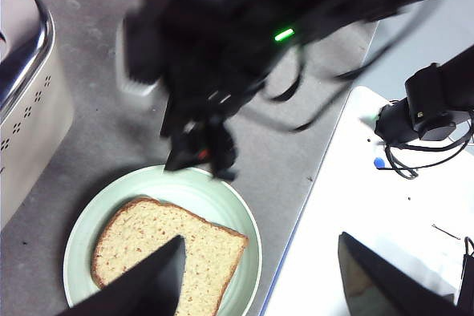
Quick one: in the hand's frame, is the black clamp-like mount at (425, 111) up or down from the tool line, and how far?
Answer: The gripper should go 3.4 cm down.
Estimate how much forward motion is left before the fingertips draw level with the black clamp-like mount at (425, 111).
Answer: 33.2 cm or so.
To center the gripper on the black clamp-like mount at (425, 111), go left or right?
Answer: Going by the photo, right.
